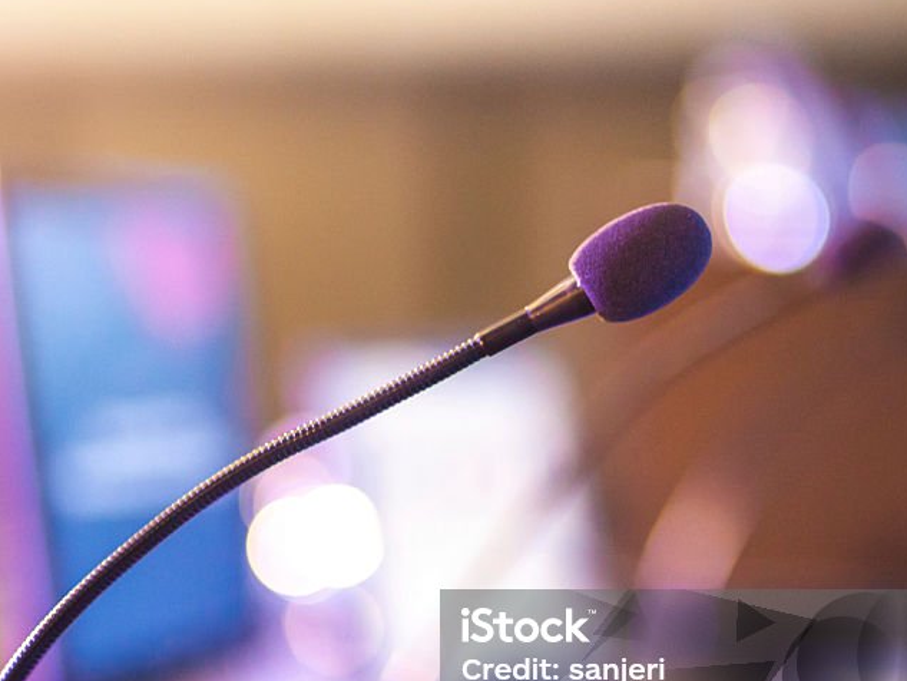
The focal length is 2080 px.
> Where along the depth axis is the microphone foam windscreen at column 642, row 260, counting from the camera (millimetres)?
430
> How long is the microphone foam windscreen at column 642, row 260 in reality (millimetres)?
29
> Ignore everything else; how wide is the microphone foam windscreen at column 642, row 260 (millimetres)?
20
